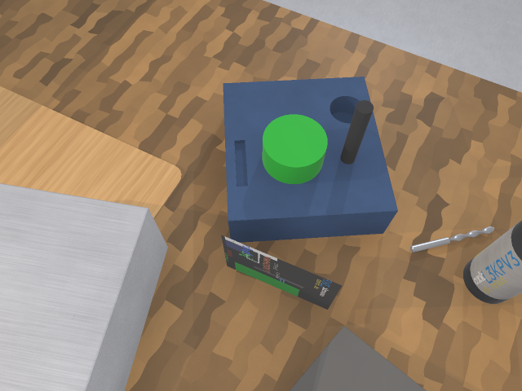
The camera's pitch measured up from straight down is 29°.
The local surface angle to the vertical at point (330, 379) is 77°.
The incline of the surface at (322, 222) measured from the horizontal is 90°.
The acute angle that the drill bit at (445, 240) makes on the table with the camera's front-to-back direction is 75°.
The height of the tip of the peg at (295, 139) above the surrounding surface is 1 inch.
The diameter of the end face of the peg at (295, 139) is 2 inches.
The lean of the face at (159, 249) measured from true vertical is 0°.
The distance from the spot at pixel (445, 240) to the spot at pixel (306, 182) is 6 inches.
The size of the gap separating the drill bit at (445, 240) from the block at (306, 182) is 1 inch.
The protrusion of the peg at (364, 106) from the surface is 3 inches.
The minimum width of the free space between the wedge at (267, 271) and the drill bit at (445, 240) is 3 inches.
